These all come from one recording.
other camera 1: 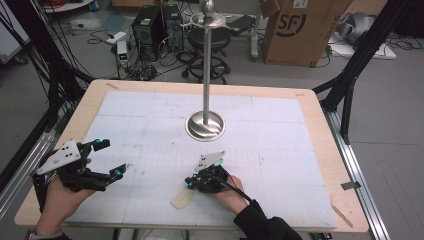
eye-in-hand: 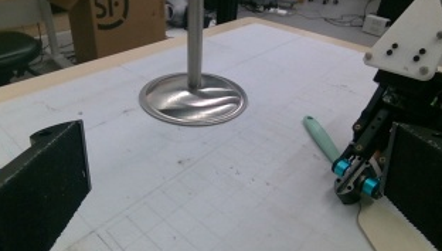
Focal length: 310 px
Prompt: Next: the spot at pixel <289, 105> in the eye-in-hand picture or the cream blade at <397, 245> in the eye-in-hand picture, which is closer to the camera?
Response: the cream blade at <397, 245> in the eye-in-hand picture

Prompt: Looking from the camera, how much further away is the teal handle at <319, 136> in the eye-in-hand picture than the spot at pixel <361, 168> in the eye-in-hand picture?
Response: 8.3 centimetres

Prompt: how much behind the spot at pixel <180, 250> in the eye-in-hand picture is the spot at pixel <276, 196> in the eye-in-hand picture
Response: 5.5 centimetres

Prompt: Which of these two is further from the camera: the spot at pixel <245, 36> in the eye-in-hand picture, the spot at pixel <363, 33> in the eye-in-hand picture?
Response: the spot at pixel <363, 33> in the eye-in-hand picture

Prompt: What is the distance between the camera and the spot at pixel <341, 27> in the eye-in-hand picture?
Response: 316.7 centimetres

